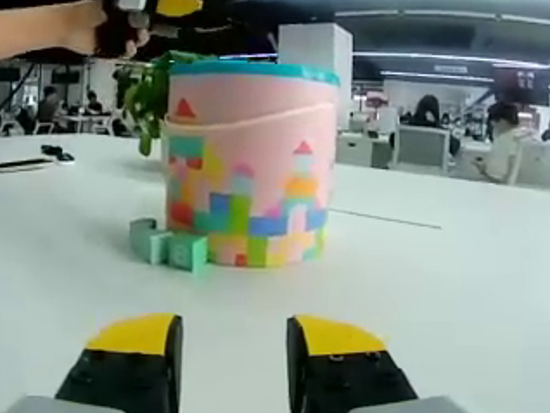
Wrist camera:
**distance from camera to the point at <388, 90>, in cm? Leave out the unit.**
542

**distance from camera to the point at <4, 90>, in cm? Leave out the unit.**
470

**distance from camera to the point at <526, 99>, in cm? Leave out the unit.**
260

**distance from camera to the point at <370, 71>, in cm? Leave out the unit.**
544

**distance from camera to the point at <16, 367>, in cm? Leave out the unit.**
16

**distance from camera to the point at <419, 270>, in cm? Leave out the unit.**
38

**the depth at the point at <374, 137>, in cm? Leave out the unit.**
328

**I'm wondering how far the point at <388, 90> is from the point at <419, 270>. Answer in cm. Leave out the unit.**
563

